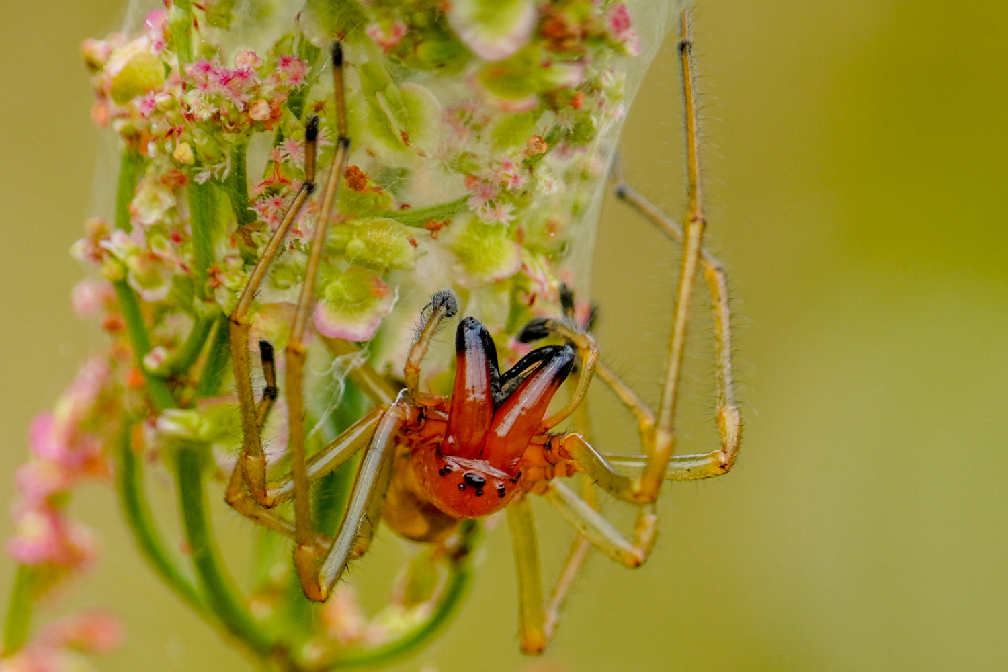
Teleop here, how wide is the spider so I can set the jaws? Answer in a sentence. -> The width of the spider is 2.0cm.
